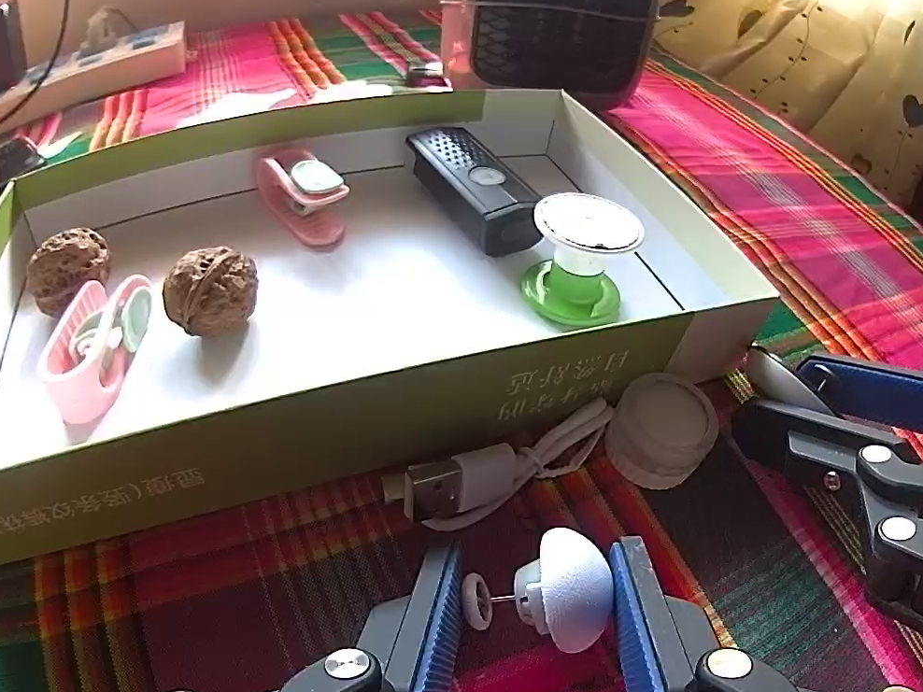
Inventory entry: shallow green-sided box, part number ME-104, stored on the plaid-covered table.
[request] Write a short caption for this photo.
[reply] A gripper holds a small white knob in front of a shallow box of small objects on a plaid cloth.
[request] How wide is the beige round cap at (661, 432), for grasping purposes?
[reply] My estimate is 1.1 inches.
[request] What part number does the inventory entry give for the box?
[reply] The part number given for the box is ME-104.
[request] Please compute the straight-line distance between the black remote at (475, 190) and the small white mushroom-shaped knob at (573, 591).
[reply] It's about 5.4 inches.
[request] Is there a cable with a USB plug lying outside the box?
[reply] Yes, a white cable with a USB plug lies on the cloth outside the box.
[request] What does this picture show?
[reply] It shows a shallow green-sided box holding two walnuts, two pink clips, a black device and a green and white object, with gripper jaws holding a white knob in front of it on a plaid cloth.
